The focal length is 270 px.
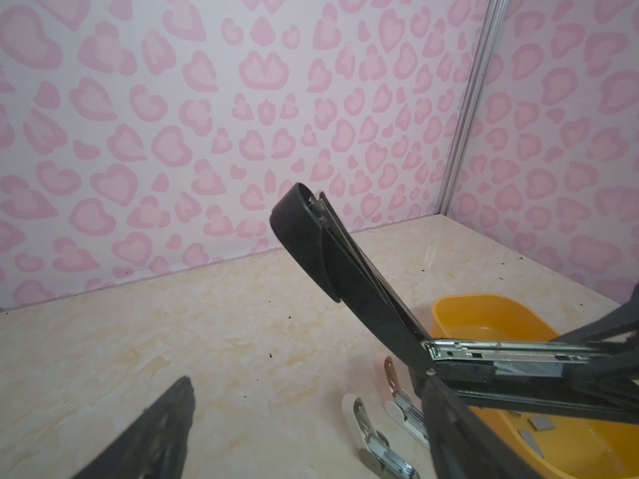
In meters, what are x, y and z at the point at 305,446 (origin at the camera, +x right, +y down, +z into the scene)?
(-0.017, 0.228, 0.315)

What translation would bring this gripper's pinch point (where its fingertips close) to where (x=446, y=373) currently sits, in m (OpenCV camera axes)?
(0.090, 0.033, 0.089)

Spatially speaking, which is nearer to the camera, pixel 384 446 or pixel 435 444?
pixel 435 444

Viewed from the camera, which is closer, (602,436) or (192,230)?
(602,436)

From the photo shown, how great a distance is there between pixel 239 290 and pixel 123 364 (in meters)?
0.214

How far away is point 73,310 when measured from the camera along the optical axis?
1.530ft

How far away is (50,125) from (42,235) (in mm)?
189

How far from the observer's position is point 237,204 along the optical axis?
611 millimetres

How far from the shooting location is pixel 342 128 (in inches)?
25.93

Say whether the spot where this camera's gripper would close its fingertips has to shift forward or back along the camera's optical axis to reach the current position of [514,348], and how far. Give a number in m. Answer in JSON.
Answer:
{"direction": "forward", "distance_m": 0.093}

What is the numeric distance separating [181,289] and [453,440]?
555 mm

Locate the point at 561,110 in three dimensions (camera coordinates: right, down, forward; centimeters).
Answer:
(54.9, -27.4, 63.9)

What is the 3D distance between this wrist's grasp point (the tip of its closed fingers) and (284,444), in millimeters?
285

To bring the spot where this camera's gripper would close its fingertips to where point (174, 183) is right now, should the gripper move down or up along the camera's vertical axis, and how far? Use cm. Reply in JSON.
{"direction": "up", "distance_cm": 15.7}

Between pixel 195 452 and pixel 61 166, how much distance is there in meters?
0.481

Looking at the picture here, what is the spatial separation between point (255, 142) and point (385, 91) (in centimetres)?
34.8

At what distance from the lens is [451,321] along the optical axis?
0.471 m

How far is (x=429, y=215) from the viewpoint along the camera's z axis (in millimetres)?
932

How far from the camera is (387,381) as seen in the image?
34.0 cm

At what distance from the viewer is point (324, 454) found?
31.1 centimetres

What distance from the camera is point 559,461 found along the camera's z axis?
32.2cm

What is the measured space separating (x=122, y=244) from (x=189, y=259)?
135 mm

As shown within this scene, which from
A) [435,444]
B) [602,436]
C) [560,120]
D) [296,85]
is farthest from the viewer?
[560,120]

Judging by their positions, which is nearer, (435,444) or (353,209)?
(435,444)

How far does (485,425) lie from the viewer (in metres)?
0.072

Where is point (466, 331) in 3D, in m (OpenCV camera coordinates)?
(0.252, 0.148, 0.478)

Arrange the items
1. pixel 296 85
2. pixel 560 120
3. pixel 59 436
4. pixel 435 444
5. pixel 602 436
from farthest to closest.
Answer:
pixel 560 120 → pixel 296 85 → pixel 602 436 → pixel 59 436 → pixel 435 444
